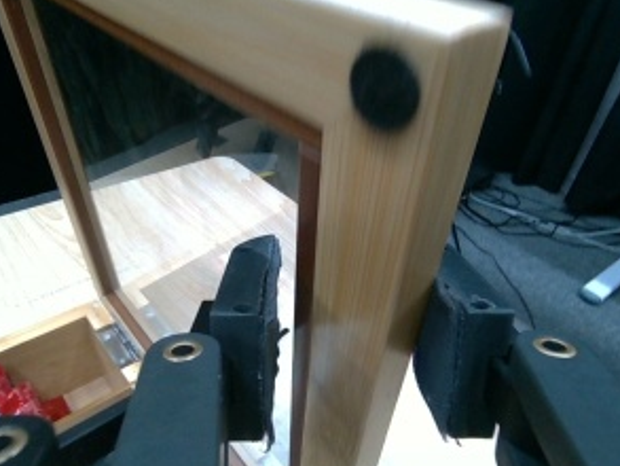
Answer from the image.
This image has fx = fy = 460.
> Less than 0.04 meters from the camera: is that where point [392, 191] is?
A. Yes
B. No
B
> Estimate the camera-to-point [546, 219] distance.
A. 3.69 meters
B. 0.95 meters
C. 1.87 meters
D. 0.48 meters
C
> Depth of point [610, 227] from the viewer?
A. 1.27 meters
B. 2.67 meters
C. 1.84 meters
C
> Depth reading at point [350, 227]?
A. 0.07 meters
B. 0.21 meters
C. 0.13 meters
A
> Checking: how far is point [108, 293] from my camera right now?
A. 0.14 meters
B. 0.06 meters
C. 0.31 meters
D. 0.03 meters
C
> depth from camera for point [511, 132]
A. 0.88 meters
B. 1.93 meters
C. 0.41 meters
B
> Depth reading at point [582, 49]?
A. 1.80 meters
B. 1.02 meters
A
